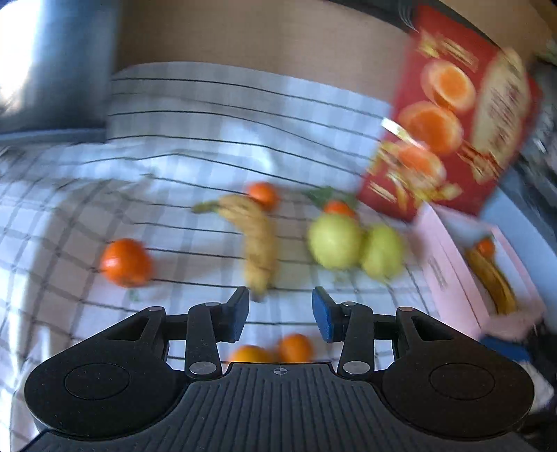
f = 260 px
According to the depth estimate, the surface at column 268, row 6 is 268 millimetres from the camera.
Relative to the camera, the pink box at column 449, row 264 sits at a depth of 271 millimetres.
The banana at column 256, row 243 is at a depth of 258 millimetres.
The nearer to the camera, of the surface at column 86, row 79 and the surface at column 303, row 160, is the surface at column 86, row 79.
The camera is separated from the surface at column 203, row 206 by 317 millimetres.
